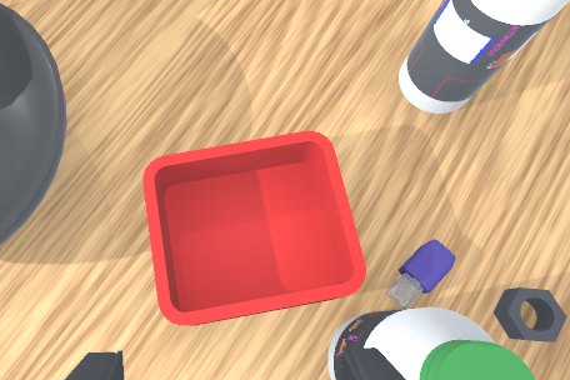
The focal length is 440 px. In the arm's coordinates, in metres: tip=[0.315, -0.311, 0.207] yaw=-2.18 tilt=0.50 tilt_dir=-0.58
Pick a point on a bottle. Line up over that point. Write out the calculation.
Bottle: pixel (451, 373)
Where the gripper would land: (236, 344)
Error right in the image ≈ 0.064 m
Error up in the image ≈ -0.005 m
Image right, in the arm's axes = (cos(yaw), sin(yaw)) = (cos(-2.18), sin(-2.18)) = (-0.572, -0.820)
Image up, in the arm's axes = (-sin(yaw), cos(yaw)) = (0.820, -0.572)
Move = error right * image right + error up * image up = 0.064 * (-0.572, -0.820) + (-0.005) * (0.820, -0.572) = (-0.041, -0.050) m
Target = tip + move = (0.315, -0.311) + (-0.041, -0.050) = (0.274, -0.361) m
Distance to move = sqrt((-0.041)^2 + (-0.050)^2) = 0.065 m
Lined up before the move (within 0.02 m)? 0.065 >= 0.02, so no
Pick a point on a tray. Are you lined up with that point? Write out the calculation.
Tray: pixel (250, 229)
Where the gripper would land: (236, 344)
Error right in the image ≈ 0.009 m
Error up in the image ≈ 0.062 m
Image right, in the arm's axes = (cos(yaw), sin(yaw)) = (cos(-2.18), sin(-2.18)) = (-0.572, -0.820)
Image up, in the arm's axes = (-sin(yaw), cos(yaw)) = (0.820, -0.572)
Move = error right * image right + error up * image up = 0.009 * (-0.572, -0.820) + 0.062 * (0.820, -0.572) = (0.046, -0.043) m
Target = tip + move = (0.315, -0.311) + (0.046, -0.043) = (0.361, -0.354) m
Distance to move = sqrt(0.046^2 + (-0.043)^2) = 0.063 m
Lined up (within 0.02 m)? 0.063 >= 0.02, so no
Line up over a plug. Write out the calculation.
Plug: pixel (421, 273)
Where the gripper would land: (236, 344)
Error right in the image ≈ 0.099 m
Error up in the image ≈ 0.035 m
Image right, in the arm's axes = (cos(yaw), sin(yaw)) = (cos(-2.18), sin(-2.18)) = (-0.572, -0.820)
Image up, in the arm's axes = (-sin(yaw), cos(yaw)) = (0.820, -0.572)
Move = error right * image right + error up * image up = 0.099 * (-0.572, -0.820) + 0.035 * (0.820, -0.572) = (-0.028, -0.101) m
Target = tip + move = (0.315, -0.311) + (-0.028, -0.101) = (0.287, -0.412) m
Distance to move = sqrt((-0.028)^2 + (-0.101)^2) = 0.105 m
Lined up before the move (within 0.02 m)? 0.105 >= 0.02, so no
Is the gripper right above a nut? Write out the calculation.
Nut: pixel (543, 310)
Where the gripper would land: (236, 344)
Error right in the image ≈ 0.162 m
Error up in the image ≈ 0.014 m
Image right, in the arm's axes = (cos(yaw), sin(yaw)) = (cos(-2.18), sin(-2.18)) = (-0.572, -0.820)
Image up, in the arm's axes = (-sin(yaw), cos(yaw)) = (0.820, -0.572)
Move = error right * image right + error up * image up = 0.162 * (-0.572, -0.820) + 0.014 * (0.820, -0.572) = (-0.081, -0.141) m
Target = tip + move = (0.315, -0.311) + (-0.081, -0.141) = (0.234, -0.452) m
Distance to move = sqrt((-0.081)^2 + (-0.141)^2) = 0.163 m
Lined up (within 0.02 m)? 0.163 >= 0.02, so no
